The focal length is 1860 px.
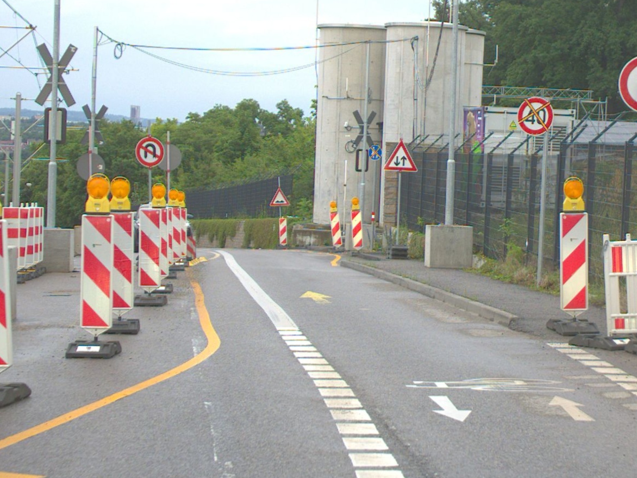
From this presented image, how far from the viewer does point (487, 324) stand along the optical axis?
816 inches

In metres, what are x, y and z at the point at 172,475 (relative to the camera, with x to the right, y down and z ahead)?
(-0.78, 1.25, 9.97)

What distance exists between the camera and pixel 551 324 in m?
19.8

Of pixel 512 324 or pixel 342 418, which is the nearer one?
pixel 342 418

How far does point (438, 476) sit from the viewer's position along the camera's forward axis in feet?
33.1

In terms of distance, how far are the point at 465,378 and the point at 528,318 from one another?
630cm

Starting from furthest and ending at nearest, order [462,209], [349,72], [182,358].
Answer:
[349,72], [462,209], [182,358]

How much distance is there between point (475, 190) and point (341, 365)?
2477 centimetres

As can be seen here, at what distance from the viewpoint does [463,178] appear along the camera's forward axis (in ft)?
139

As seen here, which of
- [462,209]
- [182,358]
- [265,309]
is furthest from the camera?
[462,209]

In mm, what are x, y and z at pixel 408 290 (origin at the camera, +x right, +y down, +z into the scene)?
(1341, 764, 27639)

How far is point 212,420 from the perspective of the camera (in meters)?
12.2

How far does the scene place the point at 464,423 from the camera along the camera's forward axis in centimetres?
1213

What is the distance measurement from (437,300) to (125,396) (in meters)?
12.3

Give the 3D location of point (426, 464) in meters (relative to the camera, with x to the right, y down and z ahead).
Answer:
(0.60, 1.24, 10.35)

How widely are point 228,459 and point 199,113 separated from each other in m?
27.0

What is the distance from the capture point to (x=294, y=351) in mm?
17576

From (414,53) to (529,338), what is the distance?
54.6 meters

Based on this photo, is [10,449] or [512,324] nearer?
[10,449]

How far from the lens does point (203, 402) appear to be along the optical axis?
1337 cm

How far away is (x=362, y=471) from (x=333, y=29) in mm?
67477

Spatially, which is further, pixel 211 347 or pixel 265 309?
pixel 265 309

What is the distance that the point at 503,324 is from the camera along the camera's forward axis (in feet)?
66.0
